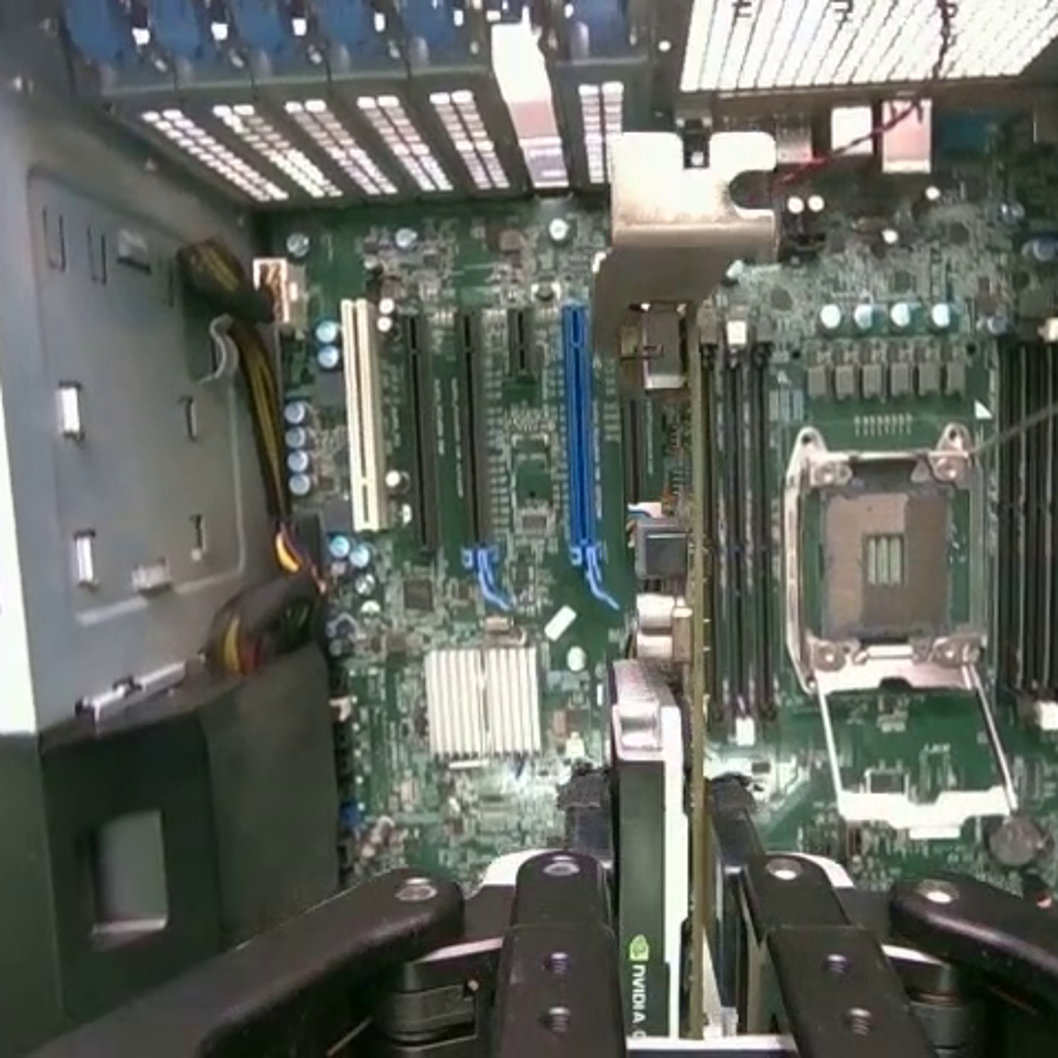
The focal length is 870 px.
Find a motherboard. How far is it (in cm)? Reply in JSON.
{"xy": [907, 402], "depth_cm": 33.2}
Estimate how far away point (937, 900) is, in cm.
9.8
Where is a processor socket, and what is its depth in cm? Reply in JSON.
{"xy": [882, 571], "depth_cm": 33.8}
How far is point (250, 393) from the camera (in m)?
0.323
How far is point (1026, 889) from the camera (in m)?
0.348
